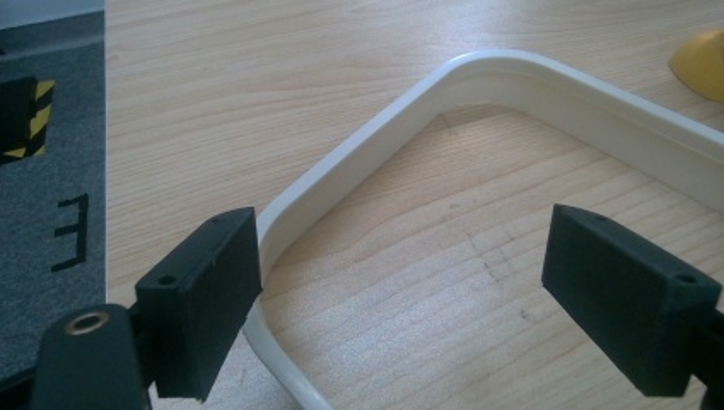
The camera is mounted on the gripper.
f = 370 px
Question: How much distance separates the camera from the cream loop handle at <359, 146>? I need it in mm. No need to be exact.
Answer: 144 millimetres

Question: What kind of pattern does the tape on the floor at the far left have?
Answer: It has black and yellow hazard stripes.

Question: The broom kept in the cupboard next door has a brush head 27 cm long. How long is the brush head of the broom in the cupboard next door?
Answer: The brush head is 27 cm long.

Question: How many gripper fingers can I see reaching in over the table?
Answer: There are two gripper fingers.

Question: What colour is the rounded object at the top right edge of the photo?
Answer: It is a golden yellow.

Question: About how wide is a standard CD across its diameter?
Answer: About 12 cm

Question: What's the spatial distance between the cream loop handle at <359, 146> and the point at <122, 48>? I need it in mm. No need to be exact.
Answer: 193 millimetres

